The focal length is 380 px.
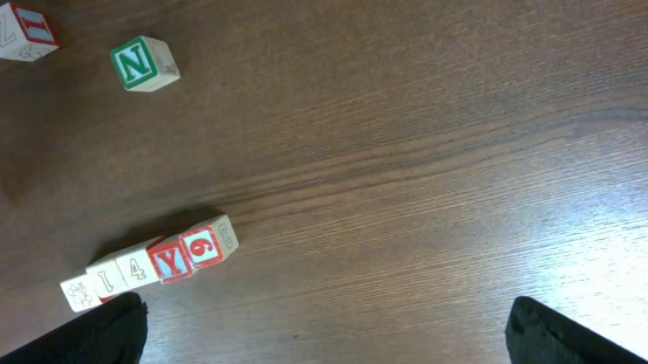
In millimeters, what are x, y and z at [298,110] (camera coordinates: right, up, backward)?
(-19, 54, -287)

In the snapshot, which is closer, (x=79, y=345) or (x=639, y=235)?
(x=79, y=345)

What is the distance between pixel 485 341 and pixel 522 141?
0.158 metres

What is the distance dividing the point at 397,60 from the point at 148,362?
1.138 ft

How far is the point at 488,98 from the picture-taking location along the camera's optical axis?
263 millimetres

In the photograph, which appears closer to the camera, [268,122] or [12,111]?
[268,122]

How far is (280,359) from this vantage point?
333mm

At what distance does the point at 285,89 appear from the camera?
28.5 centimetres

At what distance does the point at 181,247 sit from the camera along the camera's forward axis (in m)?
0.291

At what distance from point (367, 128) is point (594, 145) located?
0.513 ft

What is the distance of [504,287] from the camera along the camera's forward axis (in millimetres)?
288

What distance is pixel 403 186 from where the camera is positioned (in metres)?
0.285

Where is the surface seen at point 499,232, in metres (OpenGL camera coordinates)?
(0.130, -0.037, -0.280)

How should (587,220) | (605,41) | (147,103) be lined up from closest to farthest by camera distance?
1. (605,41)
2. (587,220)
3. (147,103)

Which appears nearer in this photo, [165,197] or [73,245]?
[165,197]

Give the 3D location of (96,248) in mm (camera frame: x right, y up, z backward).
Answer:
(-204, -60, -341)

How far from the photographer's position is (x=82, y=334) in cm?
7.3

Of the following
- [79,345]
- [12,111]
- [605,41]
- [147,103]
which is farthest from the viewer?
[12,111]

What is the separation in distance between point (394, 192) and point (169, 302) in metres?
0.221

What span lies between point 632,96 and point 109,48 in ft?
1.258

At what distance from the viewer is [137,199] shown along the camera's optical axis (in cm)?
32.4

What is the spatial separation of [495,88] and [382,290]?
17.3 centimetres

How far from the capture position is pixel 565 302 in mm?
282
